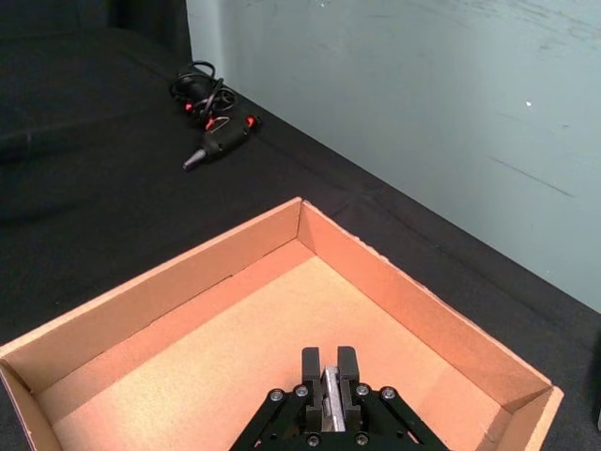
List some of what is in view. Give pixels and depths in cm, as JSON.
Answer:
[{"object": "small silver angle iron", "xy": [328, 387], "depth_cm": 14.4}]

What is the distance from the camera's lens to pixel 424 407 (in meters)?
0.215

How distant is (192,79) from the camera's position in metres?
0.406

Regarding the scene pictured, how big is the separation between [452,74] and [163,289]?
1.708ft

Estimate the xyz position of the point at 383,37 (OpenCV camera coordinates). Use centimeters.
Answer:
(13.7, -31.1, 60.3)

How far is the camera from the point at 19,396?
16.4cm

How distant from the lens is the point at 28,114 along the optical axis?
1.300 ft

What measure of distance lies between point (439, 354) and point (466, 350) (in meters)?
0.020

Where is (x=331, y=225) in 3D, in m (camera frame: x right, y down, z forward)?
(0.023, -0.001, 0.267)

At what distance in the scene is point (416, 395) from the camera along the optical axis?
0.719 feet

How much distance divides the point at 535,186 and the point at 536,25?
210mm

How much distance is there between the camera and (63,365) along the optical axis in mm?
197

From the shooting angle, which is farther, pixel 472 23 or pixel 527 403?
pixel 472 23

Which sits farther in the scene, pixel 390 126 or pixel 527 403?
pixel 390 126

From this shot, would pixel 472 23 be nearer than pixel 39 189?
No

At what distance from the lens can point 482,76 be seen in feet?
1.704

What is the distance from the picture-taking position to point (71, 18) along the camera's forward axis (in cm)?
62.8

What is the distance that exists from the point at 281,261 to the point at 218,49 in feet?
2.698
